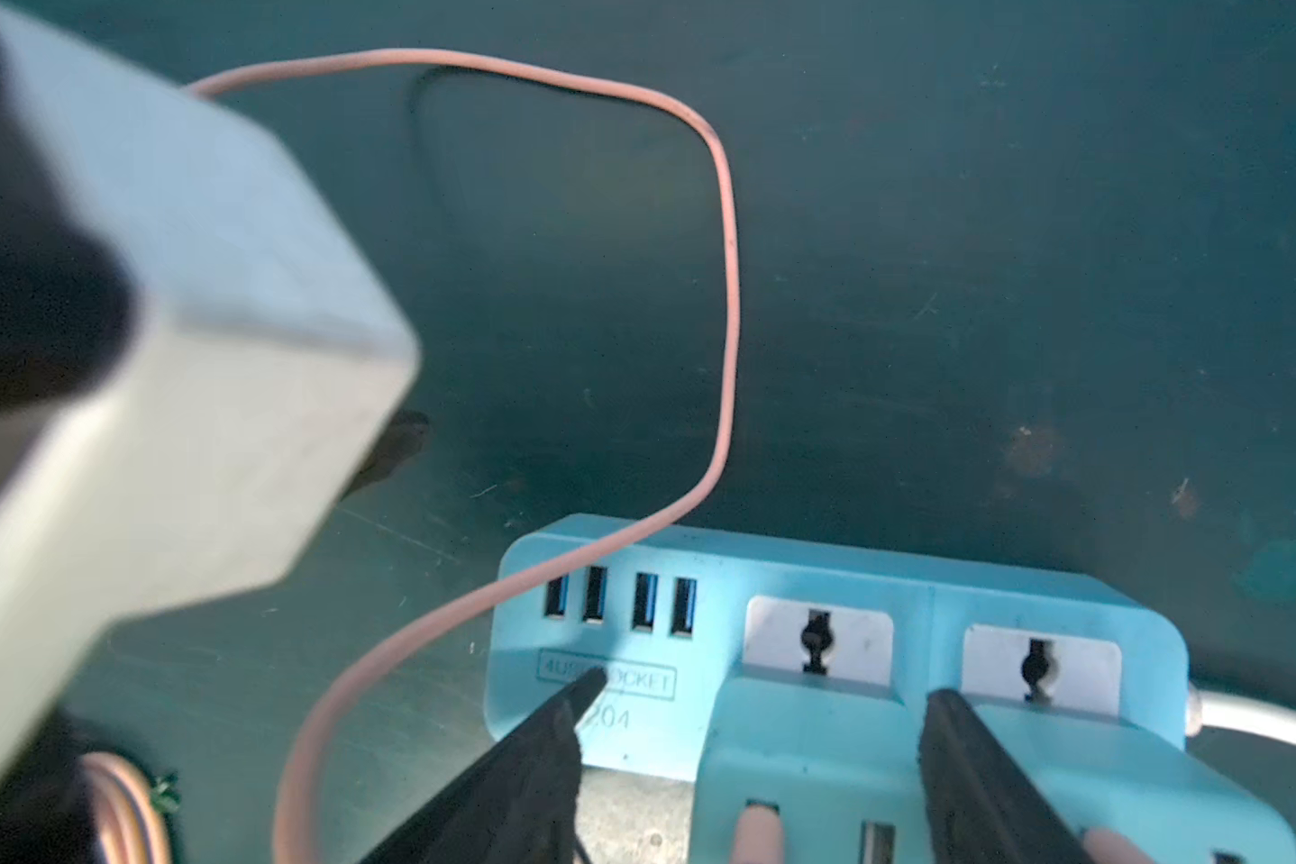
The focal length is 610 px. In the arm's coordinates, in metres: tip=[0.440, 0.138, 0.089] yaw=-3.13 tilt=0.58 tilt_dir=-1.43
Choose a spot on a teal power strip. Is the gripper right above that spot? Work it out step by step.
Teal power strip: pixel (773, 652)
Going straight down, the gripper lands at: (746, 707)
Error right in the image: about 0.004 m
Error up in the image: about 0.000 m
Image right, in the arm's axes = (cos(yaw), sin(yaw)) = (cos(-3.13), sin(-3.13)) = (-1.000, -0.012)
Image up, in the arm's axes = (-sin(yaw), cos(yaw)) = (0.012, -1.000)
Move = error right * image right + error up * image up = 0.004 * (-1.000, -0.012) + 0.000 * (0.012, -1.000) = (-0.004, 0.000) m
New position = tip + move = (0.440, 0.138) + (-0.004, 0.000) = (0.436, 0.138) m
Distance to move = sqrt((-0.004)^2 + 0.000^2) = 0.004 m
Lined up (within 0.02 m)? 0.004 < 0.02, so yes
